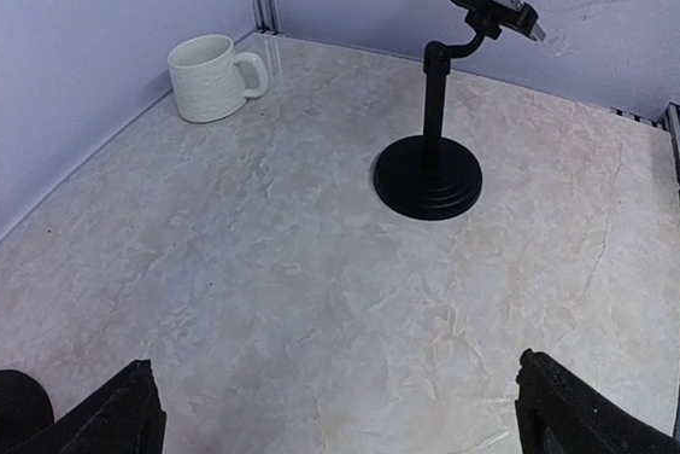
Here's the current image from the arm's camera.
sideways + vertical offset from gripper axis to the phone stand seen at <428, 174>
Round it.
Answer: Right 10 cm, then down 10 cm
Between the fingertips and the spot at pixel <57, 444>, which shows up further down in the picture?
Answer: The spot at pixel <57, 444>
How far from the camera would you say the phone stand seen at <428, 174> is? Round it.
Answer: 42 cm
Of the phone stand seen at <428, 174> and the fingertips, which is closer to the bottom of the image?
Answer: The fingertips
